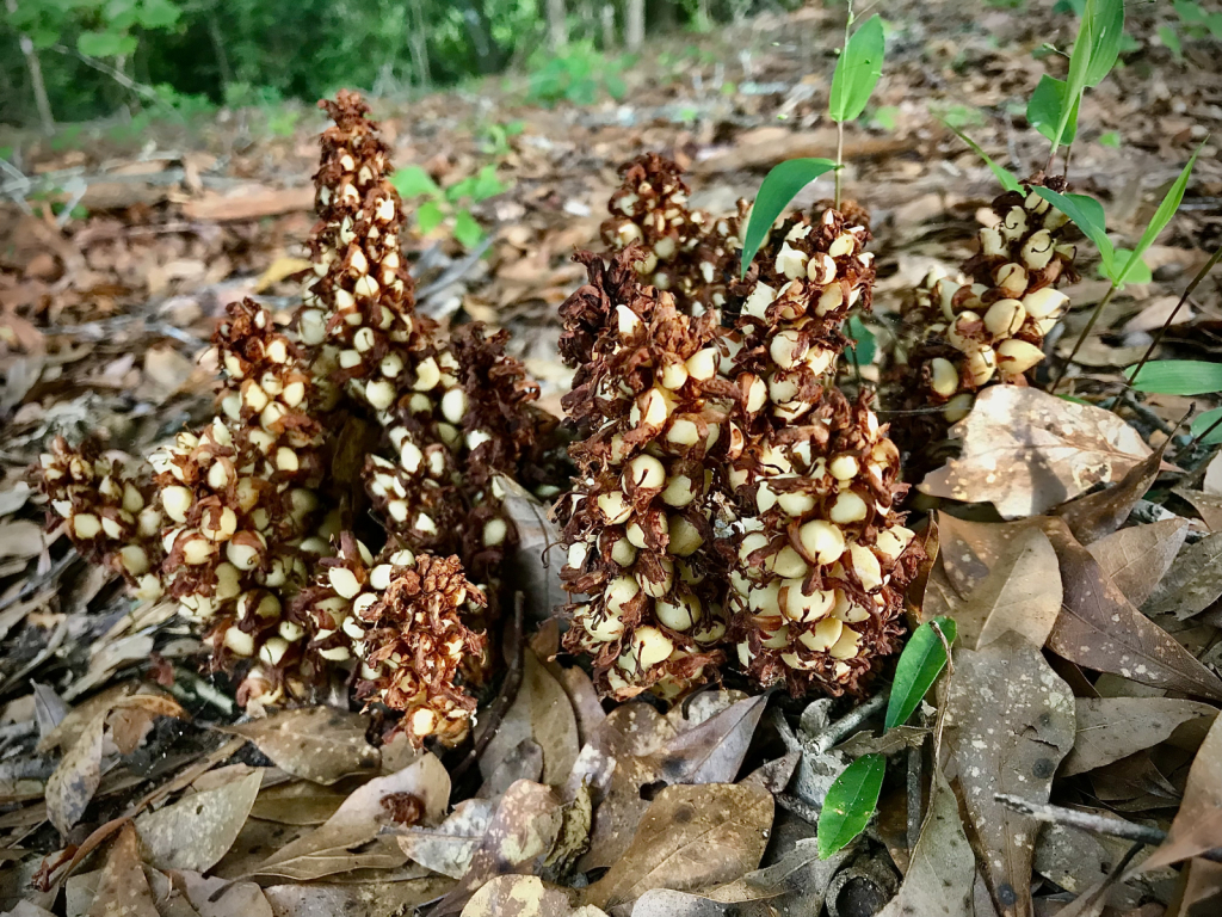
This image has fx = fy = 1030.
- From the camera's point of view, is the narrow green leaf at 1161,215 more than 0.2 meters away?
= yes
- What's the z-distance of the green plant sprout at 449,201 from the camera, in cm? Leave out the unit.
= 60.6
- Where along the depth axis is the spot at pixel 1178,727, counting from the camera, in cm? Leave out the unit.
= 21.3
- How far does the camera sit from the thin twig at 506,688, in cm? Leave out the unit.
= 27.2
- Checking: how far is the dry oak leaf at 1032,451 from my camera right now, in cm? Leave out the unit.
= 25.8
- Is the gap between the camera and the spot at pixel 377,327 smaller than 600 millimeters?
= yes
